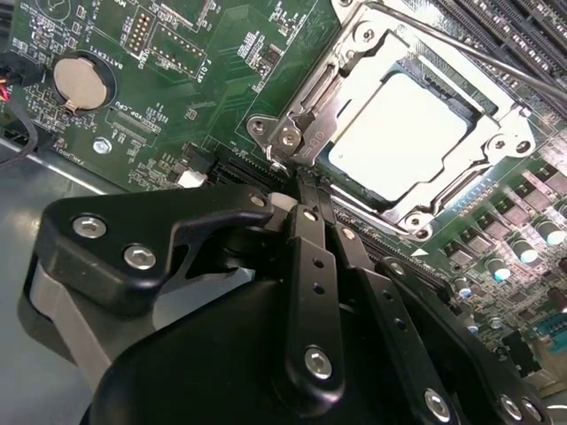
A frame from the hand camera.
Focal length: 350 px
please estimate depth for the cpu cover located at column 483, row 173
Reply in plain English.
From where the picture was taken, the cpu cover located at column 483, row 173 is about 14.5 cm away.
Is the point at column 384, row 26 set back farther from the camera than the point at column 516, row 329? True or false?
false
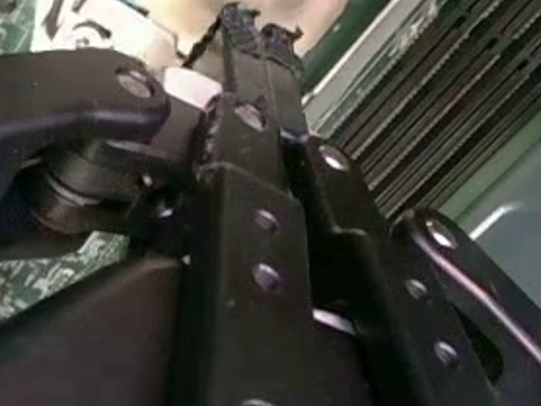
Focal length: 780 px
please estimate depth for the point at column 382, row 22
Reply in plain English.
From where the picture was taken, the point at column 382, row 22 is about 18.2 cm away.
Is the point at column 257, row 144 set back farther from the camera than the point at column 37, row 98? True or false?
true
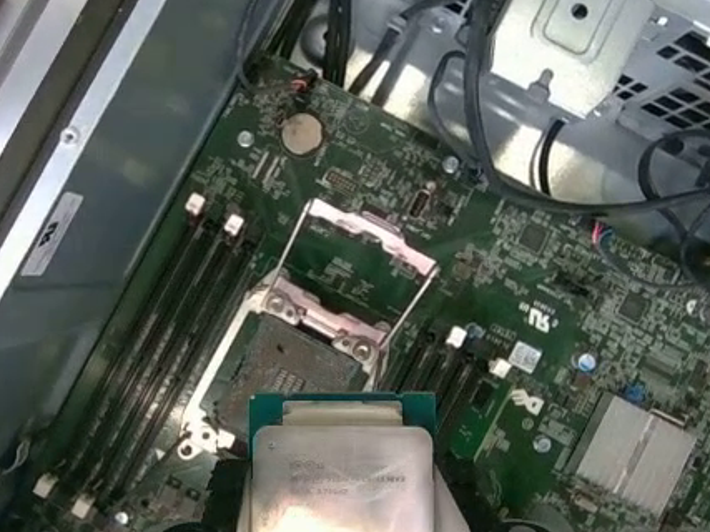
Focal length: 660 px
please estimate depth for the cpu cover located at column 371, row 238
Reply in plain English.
From where the picture was taken, the cpu cover located at column 371, row 238 is about 32.2 cm away.
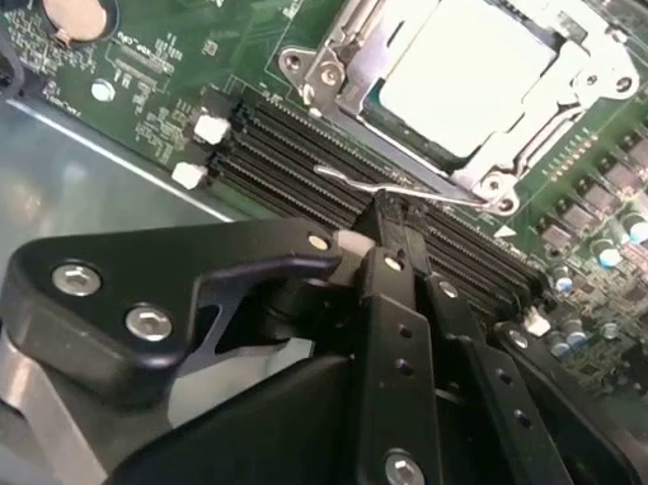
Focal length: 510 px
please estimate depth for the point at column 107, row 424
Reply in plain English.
From where the picture was taken, the point at column 107, row 424 is about 6.7 cm away.
